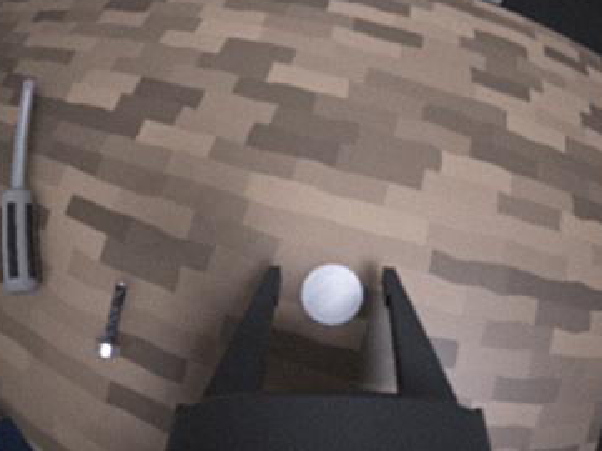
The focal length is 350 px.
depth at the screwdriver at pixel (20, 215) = 5.0 in
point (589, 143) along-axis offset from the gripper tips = 2.8 in
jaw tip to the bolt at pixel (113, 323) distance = 3.8 in
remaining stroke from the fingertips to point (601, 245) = 0.8 in
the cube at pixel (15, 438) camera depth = 3.8 in
